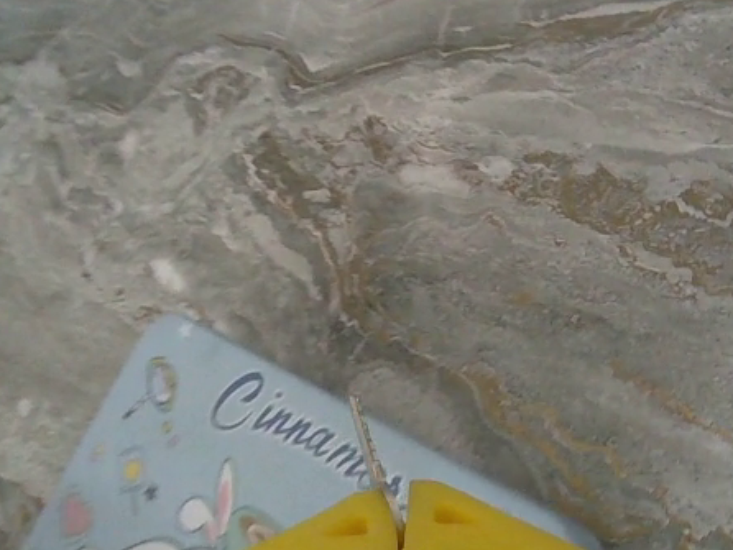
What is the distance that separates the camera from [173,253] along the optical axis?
0.36 meters

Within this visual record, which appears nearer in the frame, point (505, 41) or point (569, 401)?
point (569, 401)

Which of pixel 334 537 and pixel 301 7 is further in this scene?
pixel 301 7

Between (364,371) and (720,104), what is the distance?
0.19m

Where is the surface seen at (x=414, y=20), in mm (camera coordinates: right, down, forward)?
(27, -139, 349)

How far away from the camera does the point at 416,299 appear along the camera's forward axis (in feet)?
0.93

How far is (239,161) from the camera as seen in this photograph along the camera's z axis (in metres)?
0.37

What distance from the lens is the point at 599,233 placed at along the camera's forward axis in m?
0.26

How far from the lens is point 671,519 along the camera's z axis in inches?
8.29

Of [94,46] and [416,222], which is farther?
[94,46]

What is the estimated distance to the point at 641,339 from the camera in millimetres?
236

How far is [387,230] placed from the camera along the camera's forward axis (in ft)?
1.00

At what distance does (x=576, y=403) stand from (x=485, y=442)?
0.04 metres

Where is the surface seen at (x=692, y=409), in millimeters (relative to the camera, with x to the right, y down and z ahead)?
(115, 48, 220)

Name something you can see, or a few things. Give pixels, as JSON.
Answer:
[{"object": "thin silver key", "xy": [372, 460]}]

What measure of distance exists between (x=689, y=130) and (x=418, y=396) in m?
0.16

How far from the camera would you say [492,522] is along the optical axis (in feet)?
0.25

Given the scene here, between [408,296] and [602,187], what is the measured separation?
9.5cm
